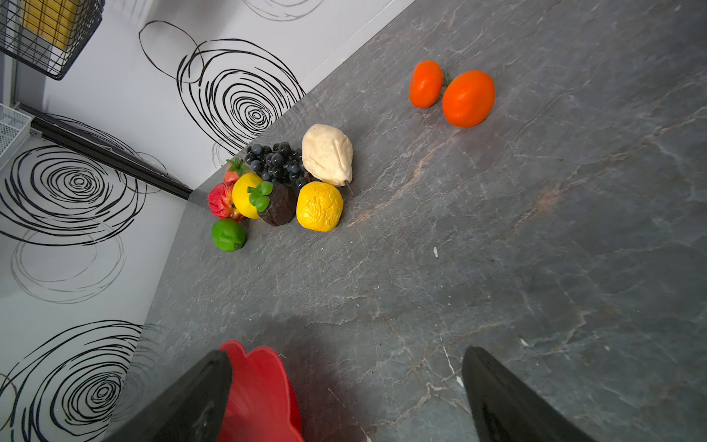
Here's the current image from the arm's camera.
Query: what correction lines the end effector up with the beige lumpy fruit @ 327,149? horizontal and vertical
1) left: 18mm / up: 25mm
2) left: 18mm / down: 25mm
Result: 1
Query: How far off are the gripper fingertips from the orange @ 470,94?
1) 104mm
2) 49mm
3) 217mm
4) 24mm
Result: 3
Query: Would the beige lumpy fruit @ 327,149 remain out ahead of the end effector after it moves 500mm forward?
1) No
2) Yes
Result: 1
